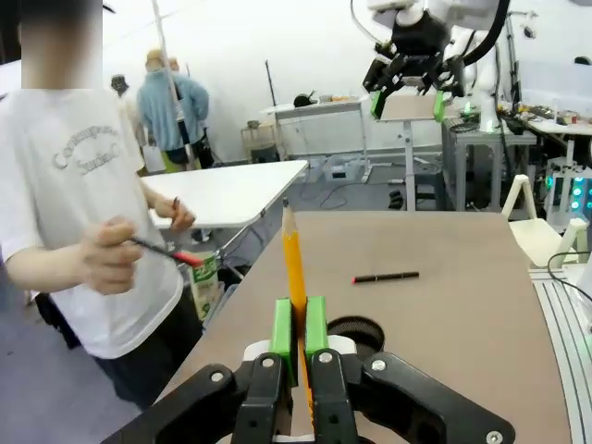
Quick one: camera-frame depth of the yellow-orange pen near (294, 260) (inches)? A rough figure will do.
5

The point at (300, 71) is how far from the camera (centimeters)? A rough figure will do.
397

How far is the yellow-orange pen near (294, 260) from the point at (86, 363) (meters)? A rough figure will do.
2.30

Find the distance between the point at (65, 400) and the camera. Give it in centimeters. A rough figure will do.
149

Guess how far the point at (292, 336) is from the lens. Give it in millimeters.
132

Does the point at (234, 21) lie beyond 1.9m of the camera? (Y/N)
Y

